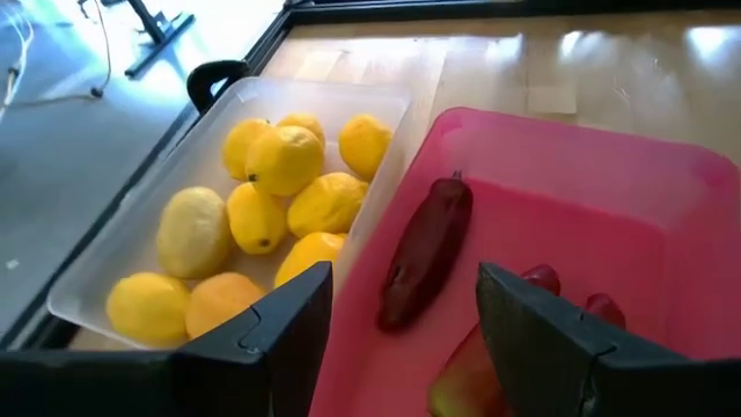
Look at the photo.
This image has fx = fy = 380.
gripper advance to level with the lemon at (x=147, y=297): 127mm.
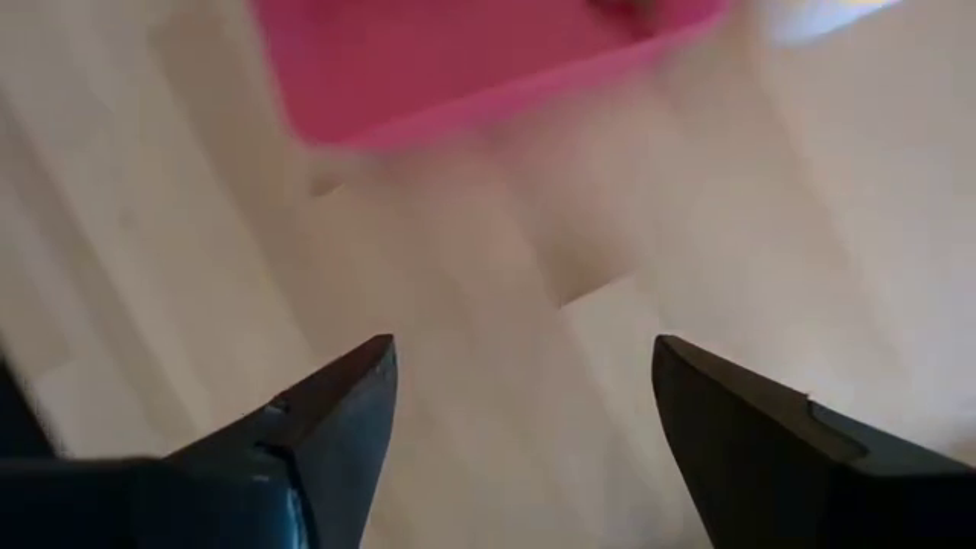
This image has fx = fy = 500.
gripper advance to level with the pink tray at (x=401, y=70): 188mm.
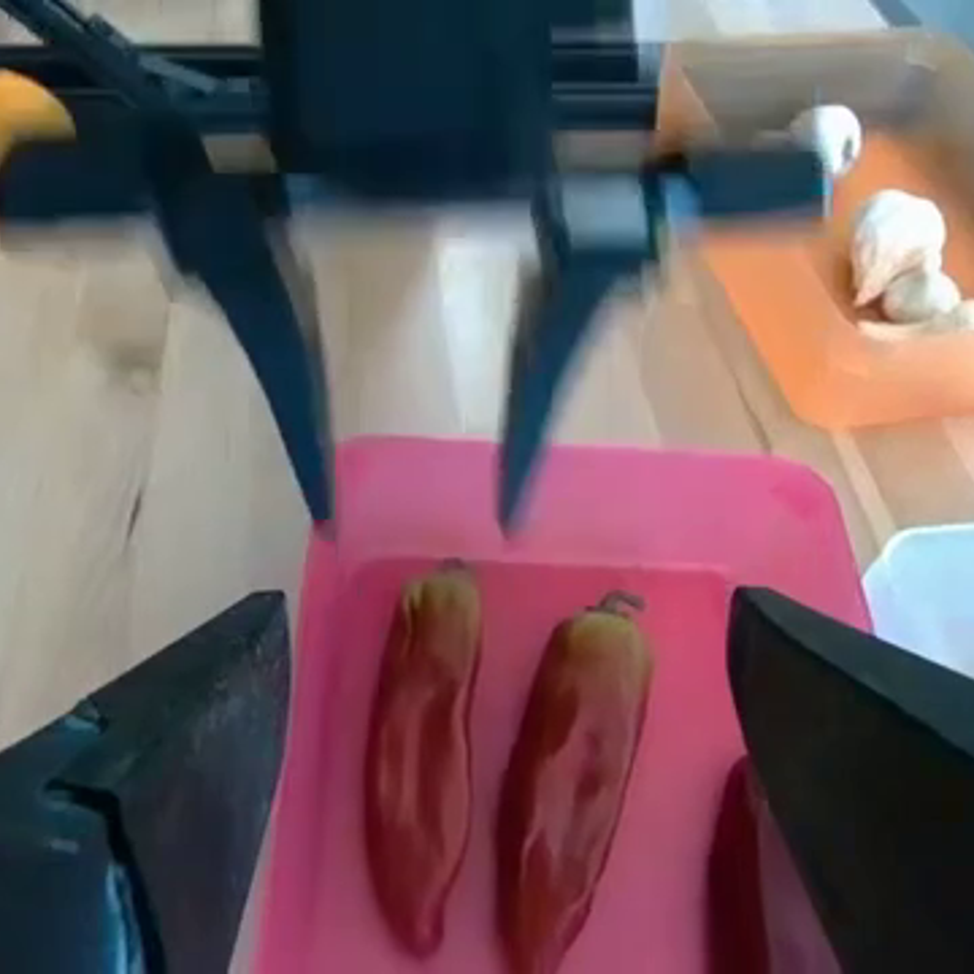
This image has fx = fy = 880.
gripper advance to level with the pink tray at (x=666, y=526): 226mm.
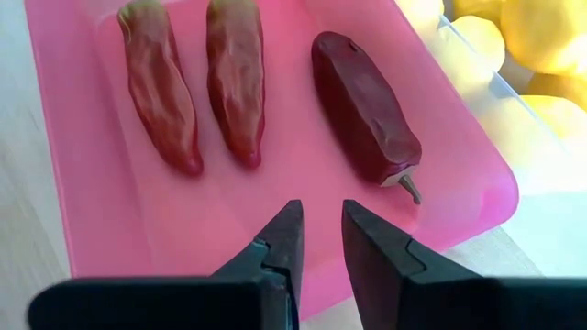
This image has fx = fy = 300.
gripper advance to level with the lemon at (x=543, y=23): 99mm.
